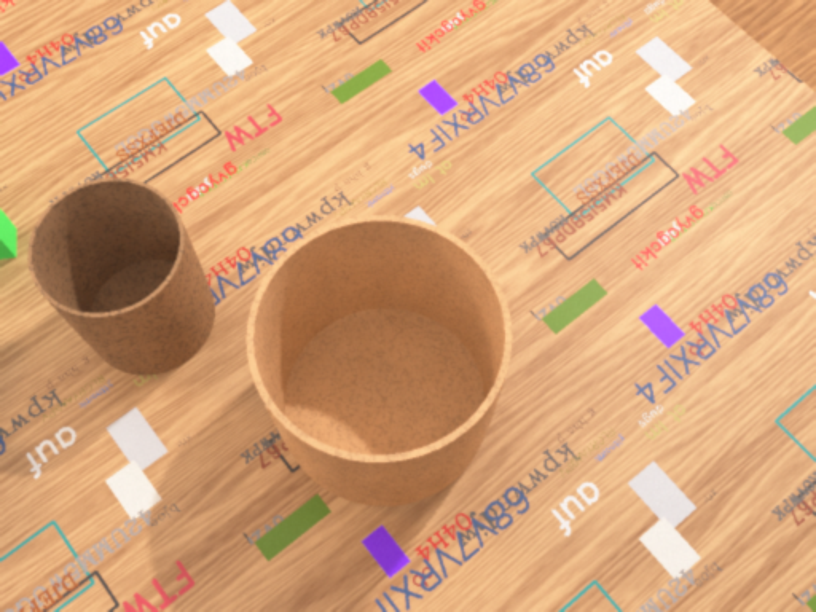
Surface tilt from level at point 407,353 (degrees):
0
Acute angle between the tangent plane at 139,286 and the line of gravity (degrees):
90
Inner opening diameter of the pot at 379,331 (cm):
13.4
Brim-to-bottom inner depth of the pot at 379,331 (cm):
12.0
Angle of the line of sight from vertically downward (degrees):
23
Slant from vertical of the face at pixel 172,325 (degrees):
1
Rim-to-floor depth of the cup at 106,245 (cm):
10.3
